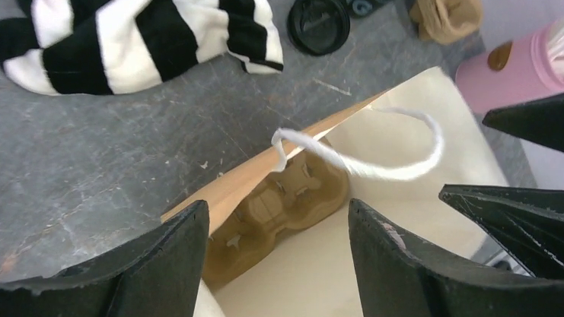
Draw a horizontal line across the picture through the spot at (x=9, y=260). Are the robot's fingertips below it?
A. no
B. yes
A
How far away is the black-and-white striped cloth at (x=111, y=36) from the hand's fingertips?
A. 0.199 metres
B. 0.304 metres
B
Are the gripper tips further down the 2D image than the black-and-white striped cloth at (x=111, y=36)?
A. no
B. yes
B
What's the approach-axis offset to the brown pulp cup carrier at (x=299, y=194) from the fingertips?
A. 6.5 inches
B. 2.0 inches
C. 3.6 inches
A
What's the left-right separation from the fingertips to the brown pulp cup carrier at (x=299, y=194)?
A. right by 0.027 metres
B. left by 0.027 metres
A
